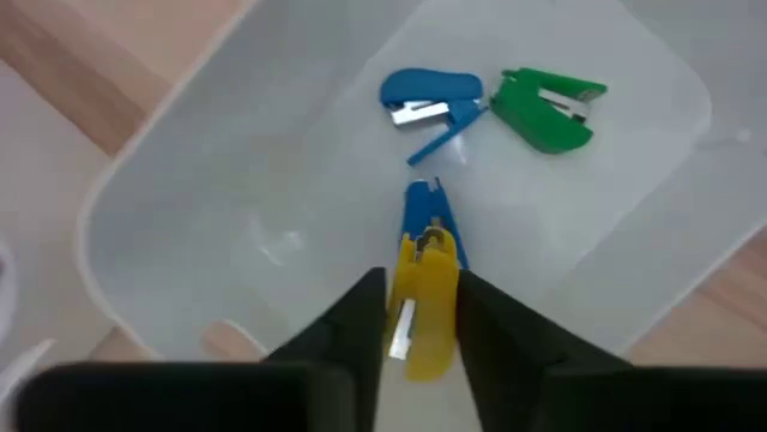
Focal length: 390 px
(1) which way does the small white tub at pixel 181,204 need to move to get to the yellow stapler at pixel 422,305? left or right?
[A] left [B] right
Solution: B
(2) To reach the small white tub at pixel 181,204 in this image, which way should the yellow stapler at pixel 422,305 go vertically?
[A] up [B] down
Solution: A
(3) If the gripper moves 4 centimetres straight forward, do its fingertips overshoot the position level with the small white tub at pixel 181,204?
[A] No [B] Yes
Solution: B
